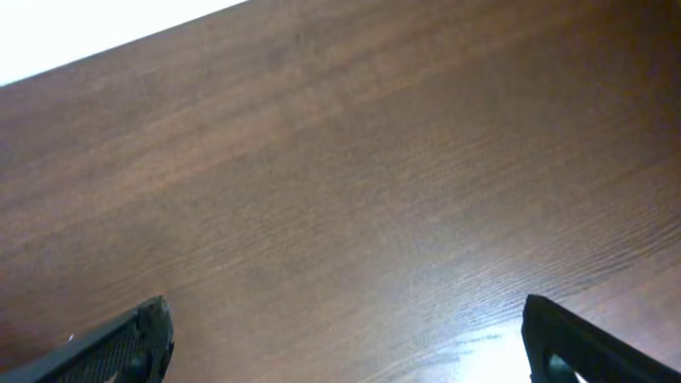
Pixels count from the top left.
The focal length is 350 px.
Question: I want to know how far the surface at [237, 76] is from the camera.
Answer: I'd estimate 13.9 in.

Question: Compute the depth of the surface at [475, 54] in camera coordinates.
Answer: Around 14.9 in.

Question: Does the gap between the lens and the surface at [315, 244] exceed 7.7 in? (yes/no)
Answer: Yes.

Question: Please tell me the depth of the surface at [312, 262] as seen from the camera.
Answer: Estimated at 13.3 in.

